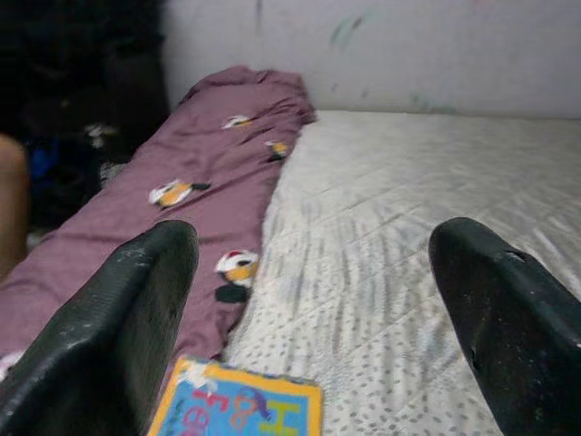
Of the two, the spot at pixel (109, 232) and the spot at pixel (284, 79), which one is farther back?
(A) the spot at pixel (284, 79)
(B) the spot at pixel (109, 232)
(A)

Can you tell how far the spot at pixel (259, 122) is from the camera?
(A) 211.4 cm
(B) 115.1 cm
(B)

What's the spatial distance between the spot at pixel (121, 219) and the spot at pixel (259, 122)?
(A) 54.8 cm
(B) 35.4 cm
(A)

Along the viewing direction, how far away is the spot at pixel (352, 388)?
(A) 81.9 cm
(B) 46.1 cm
(B)

